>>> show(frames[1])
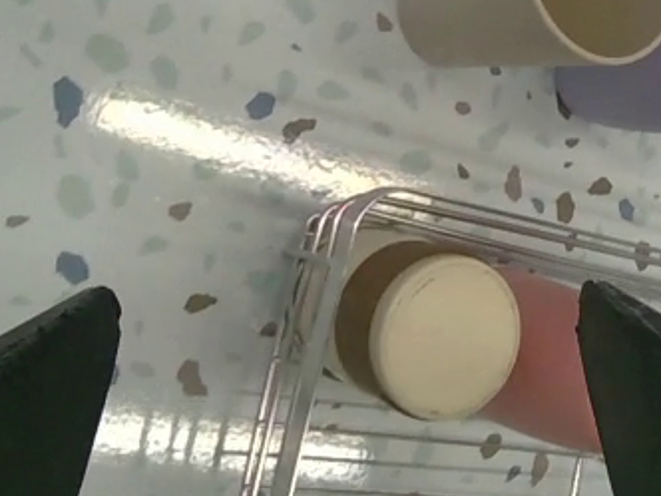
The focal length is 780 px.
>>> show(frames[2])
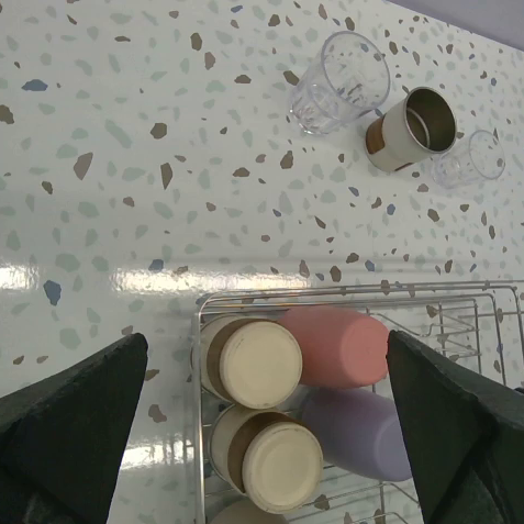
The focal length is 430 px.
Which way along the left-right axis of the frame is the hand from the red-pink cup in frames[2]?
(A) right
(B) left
(B)

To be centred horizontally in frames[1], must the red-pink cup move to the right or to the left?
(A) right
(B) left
(B)

